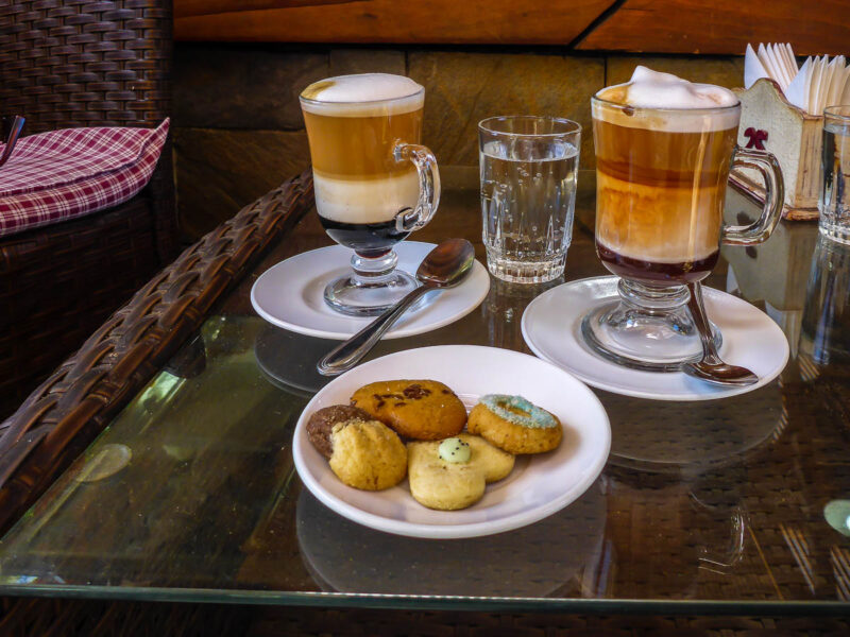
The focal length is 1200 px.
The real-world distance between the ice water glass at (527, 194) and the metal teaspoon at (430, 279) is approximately 8 cm.
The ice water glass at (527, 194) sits 74 cm from the camera.
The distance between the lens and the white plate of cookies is 53 cm.
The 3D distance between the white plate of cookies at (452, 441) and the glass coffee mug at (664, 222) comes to 18 cm.
